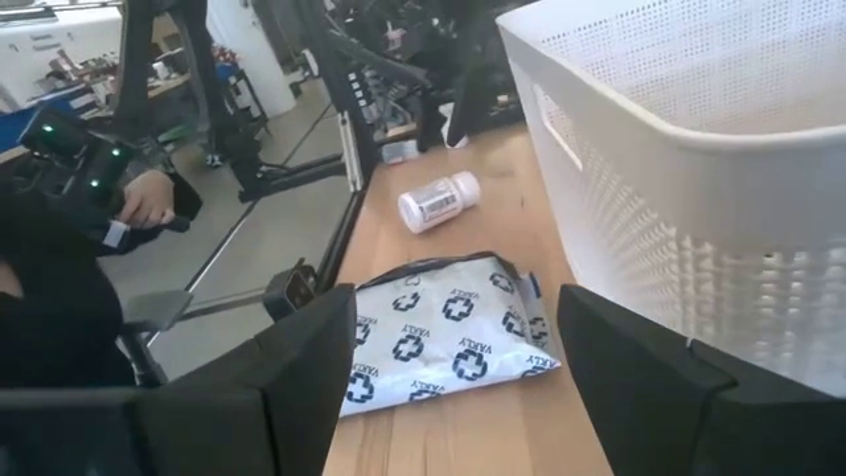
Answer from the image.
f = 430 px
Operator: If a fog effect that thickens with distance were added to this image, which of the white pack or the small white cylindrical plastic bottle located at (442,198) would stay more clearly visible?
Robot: The white pack
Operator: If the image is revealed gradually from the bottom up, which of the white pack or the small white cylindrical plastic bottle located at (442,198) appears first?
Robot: The white pack
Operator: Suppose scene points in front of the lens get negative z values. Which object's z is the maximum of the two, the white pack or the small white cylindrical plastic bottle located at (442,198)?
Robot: The white pack
